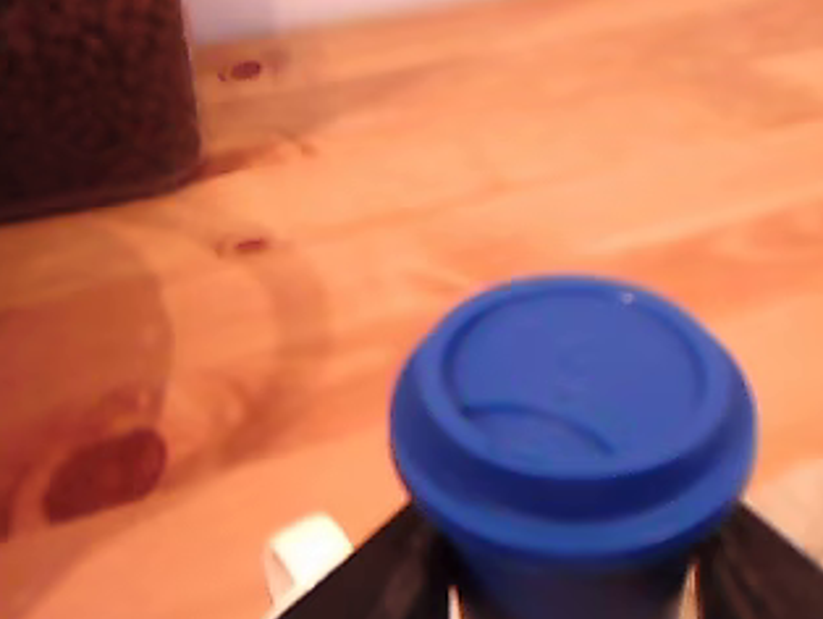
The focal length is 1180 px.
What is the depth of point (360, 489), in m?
0.35
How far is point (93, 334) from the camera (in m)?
0.38
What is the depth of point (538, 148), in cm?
46.9
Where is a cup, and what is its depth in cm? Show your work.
Location: (572, 426)
Endpoints: (394, 409), (693, 549)
Span in pixels = √((693 − 394)² + (549 − 409)²) = 330 px
Real span ≈ 3.1 cm
Depth = focal length × real span / span in pixels = 1180 × 3.1 / 330 = 11.1 cm
